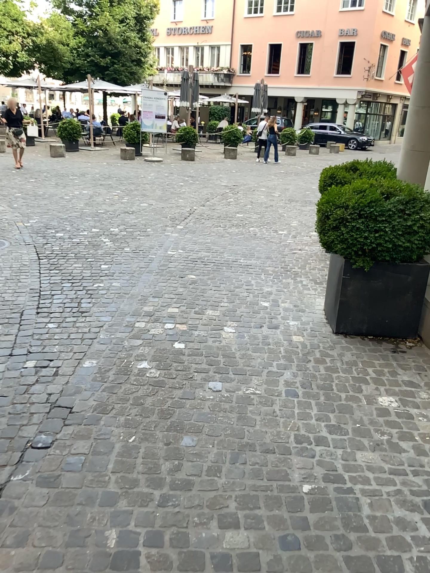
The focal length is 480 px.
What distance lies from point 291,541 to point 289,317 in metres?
2.27

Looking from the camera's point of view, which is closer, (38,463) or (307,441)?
(38,463)

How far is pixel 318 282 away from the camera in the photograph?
4797mm

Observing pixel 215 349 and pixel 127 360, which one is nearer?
pixel 127 360

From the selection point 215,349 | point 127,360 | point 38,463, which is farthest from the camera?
point 215,349

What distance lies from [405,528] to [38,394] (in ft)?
6.40

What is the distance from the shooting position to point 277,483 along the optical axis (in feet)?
6.77

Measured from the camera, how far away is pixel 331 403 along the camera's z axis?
8.85 ft

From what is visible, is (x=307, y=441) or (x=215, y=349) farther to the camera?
(x=215, y=349)

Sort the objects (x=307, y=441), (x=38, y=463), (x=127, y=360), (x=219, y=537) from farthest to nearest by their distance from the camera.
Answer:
(x=127, y=360) → (x=307, y=441) → (x=38, y=463) → (x=219, y=537)

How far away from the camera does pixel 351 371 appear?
306cm

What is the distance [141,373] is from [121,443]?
2.28 ft

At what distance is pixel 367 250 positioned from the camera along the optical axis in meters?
3.37

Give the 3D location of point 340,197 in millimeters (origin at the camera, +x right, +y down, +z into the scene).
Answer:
(930, -614, 3525)

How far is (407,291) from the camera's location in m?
3.50

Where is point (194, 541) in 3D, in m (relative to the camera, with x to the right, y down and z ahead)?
(-0.07, 0.96, 1.76)

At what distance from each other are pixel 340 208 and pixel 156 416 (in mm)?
1993

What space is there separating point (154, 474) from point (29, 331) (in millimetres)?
1843

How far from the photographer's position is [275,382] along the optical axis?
2904 mm

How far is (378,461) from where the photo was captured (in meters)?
2.22

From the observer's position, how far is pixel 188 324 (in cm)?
373

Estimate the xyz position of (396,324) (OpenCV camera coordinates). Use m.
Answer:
(1.36, 0.33, 3.57)

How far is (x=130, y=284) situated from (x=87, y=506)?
9.28 feet
